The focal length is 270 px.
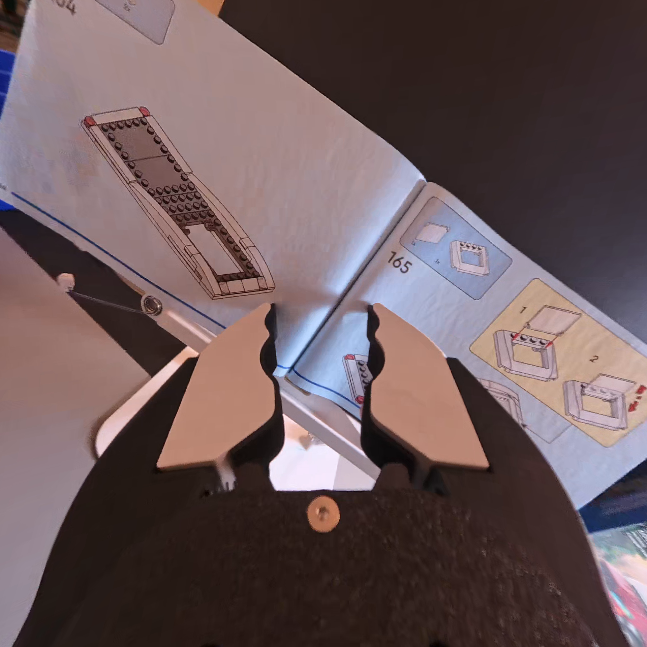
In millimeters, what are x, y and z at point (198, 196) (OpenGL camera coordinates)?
(-62, 63, -136)

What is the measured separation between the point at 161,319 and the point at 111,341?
18.8cm

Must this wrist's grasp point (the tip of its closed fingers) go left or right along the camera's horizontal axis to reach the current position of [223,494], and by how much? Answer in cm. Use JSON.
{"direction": "left", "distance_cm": 1.9}

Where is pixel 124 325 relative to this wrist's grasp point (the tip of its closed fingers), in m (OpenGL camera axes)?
(-0.225, -0.011, -0.163)

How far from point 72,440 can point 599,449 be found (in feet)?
1.17

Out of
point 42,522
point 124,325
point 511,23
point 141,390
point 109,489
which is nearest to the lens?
point 109,489

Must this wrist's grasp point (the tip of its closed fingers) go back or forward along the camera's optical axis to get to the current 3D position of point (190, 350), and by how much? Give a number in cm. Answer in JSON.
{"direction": "forward", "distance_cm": 17.9}

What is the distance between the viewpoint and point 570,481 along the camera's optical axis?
0.480ft

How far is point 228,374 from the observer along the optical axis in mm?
86

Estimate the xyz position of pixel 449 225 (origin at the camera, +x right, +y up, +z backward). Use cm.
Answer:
(5.9, 4.6, -12.7)

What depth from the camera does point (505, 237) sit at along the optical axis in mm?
127

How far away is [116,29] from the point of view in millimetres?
122

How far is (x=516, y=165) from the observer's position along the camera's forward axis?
0.12m

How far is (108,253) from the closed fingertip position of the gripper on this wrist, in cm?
12.2

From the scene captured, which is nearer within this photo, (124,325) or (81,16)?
(81,16)

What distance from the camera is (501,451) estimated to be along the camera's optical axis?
2.52 inches

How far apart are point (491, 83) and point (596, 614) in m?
0.17

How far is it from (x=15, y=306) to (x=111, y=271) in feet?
0.33

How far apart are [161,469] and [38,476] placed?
233 mm

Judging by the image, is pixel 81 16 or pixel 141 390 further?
pixel 141 390

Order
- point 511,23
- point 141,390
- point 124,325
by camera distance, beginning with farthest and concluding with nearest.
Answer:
point 124,325
point 141,390
point 511,23

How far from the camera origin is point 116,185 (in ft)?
0.46

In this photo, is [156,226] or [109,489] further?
[156,226]

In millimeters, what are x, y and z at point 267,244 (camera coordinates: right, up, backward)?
(-29, 41, -140)

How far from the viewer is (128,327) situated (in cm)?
30.7

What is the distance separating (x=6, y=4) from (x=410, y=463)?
408.4 centimetres

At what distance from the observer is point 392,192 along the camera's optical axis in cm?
12.7
